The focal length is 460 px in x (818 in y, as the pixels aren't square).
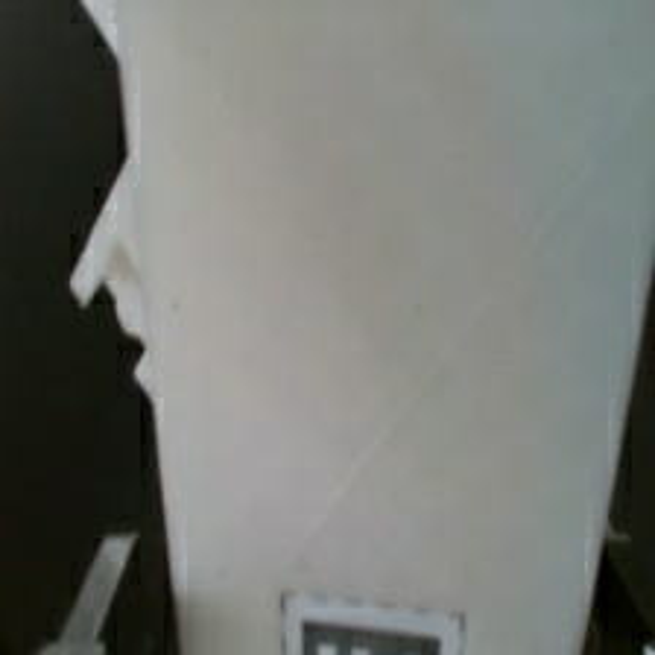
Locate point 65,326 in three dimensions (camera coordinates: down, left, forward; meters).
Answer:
(0.001, 0.147, 0.255)

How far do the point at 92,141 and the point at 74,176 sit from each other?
1.6cm

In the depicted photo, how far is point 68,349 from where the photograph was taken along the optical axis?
0.850 feet

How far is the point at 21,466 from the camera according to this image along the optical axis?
28.5 cm

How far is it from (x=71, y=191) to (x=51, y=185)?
11 mm

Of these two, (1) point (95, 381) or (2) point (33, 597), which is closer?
(1) point (95, 381)

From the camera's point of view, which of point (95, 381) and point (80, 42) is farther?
point (95, 381)

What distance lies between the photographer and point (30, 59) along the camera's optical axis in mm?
217

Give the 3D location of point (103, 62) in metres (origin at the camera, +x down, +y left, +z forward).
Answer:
(-0.067, 0.105, 0.213)

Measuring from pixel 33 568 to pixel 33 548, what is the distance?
0.035 ft

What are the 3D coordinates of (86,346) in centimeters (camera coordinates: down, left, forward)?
(0.8, 13.7, 25.8)

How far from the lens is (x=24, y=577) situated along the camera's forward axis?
0.308m

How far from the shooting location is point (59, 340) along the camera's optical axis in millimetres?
258

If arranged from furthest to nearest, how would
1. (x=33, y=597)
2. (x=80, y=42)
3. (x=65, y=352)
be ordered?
(x=33, y=597)
(x=65, y=352)
(x=80, y=42)

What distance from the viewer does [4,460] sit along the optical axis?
28.5 cm

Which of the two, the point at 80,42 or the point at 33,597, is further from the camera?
the point at 33,597

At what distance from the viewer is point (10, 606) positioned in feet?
1.042

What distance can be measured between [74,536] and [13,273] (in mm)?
102

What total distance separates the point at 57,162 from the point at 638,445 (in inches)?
12.06

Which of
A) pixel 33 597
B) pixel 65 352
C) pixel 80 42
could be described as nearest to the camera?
pixel 80 42

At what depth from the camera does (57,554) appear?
0.983 feet

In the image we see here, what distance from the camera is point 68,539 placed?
295 mm

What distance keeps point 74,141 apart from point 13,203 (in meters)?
0.044
